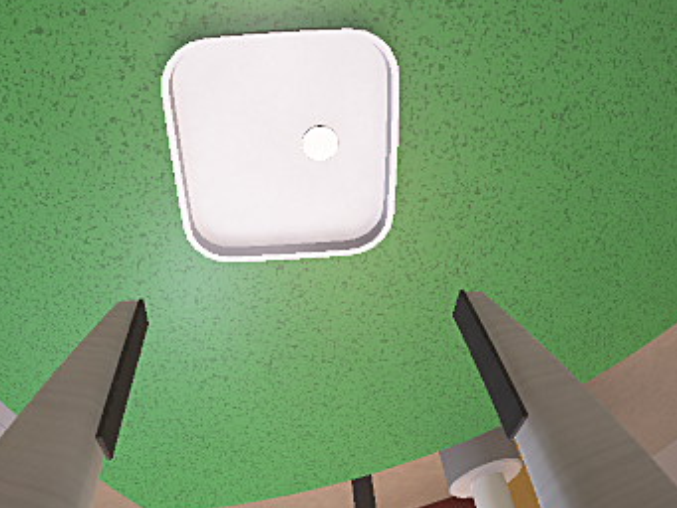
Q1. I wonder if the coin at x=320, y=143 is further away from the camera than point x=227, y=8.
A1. yes

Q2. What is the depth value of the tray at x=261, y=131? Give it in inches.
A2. 8.8

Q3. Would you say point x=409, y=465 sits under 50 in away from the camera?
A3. no

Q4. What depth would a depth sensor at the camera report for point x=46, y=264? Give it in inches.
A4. 10.1

